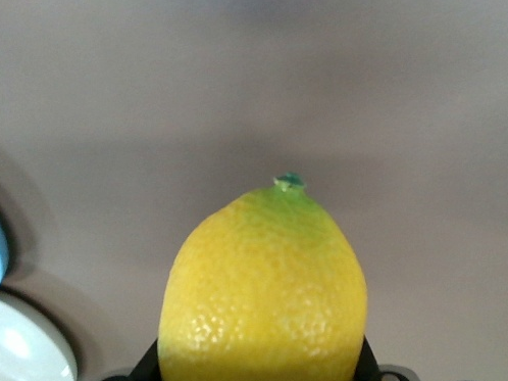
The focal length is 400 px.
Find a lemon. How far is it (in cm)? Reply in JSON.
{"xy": [262, 319], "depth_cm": 10.1}
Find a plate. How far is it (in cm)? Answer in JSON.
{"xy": [13, 347], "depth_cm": 50.5}
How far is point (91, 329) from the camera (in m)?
0.449
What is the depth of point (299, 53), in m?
0.222
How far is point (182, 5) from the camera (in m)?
0.223
